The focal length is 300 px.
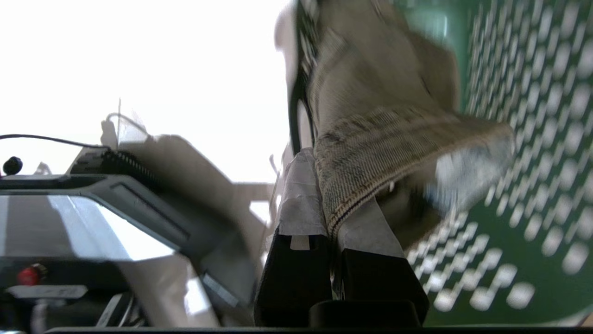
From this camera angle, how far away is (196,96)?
0.562 meters

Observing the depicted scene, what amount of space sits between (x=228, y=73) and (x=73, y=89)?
12.13 inches

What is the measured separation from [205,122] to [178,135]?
0.062m

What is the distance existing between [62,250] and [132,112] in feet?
0.940

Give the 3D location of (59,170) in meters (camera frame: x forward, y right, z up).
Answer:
(0.621, -0.502, -0.005)

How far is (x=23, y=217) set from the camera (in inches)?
14.78

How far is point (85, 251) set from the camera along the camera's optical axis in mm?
393

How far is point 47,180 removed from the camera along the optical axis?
0.414m

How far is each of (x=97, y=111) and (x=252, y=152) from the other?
0.316m

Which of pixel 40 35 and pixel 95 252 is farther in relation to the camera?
pixel 40 35

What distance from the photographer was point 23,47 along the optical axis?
1.813 feet

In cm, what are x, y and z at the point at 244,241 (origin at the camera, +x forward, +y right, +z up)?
(64.5, -11.6, -16.0)

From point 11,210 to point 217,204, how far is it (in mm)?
318

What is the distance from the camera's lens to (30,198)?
36.6 cm

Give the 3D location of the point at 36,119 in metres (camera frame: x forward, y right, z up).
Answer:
(0.591, -0.524, 0.097)

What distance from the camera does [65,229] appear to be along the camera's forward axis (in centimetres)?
37.8

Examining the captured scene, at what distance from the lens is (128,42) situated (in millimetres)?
541

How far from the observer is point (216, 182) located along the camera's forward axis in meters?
0.611

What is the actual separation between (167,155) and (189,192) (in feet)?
0.289

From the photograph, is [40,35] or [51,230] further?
[40,35]

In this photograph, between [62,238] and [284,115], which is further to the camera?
[284,115]
